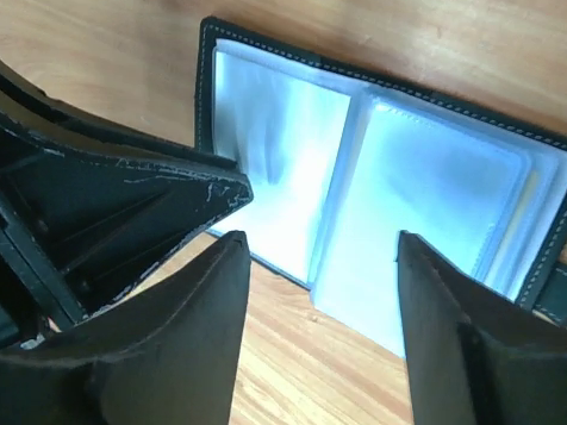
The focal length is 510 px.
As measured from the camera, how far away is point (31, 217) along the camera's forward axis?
0.547ft

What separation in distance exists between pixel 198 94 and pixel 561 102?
0.144 meters

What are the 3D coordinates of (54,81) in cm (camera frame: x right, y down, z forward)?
(-12.6, -7.3, 28.8)

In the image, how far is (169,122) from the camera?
0.818ft

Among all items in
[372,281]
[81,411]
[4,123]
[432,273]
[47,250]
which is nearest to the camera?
[81,411]

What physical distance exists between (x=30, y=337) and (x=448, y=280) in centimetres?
13.4

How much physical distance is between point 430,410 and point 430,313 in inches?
0.76

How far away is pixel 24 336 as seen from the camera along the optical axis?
16.7cm

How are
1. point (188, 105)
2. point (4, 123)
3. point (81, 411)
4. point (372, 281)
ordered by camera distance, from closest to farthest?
point (81, 411)
point (4, 123)
point (372, 281)
point (188, 105)

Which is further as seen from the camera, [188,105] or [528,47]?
[188,105]

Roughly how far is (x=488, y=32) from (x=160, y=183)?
0.411 feet

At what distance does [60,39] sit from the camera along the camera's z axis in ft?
0.895

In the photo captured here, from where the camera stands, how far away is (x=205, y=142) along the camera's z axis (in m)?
0.232

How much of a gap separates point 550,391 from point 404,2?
150 millimetres

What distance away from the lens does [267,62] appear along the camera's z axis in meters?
0.196

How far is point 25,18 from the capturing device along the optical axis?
28.2cm

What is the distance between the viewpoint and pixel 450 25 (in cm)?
16.1

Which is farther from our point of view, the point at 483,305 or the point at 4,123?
the point at 4,123

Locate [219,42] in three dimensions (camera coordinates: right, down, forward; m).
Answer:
(-0.025, -0.069, 0.205)

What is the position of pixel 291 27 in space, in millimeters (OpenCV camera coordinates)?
(3, -72, 195)

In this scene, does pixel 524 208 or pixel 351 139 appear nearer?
pixel 524 208

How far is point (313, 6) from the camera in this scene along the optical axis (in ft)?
0.611
